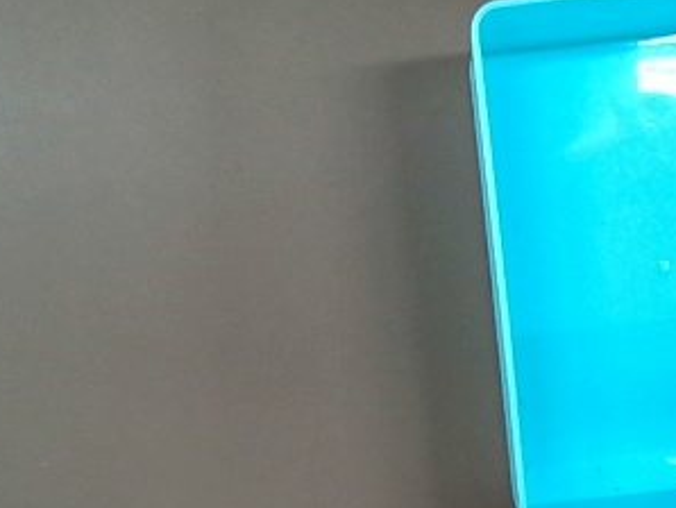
Q: I'd like to know the distance between the spot at (352, 479) and the spot at (223, 284). Use inches. No need to be exact.
A: 6 inches
Q: How far from the spot at (64, 307) is the spot at (164, 398) (inches)? No need to be exact.
A: 3 inches
Q: How far does the spot at (64, 307) lie from the point of view of this shot (inches)? No need to be exact.
A: 23 inches
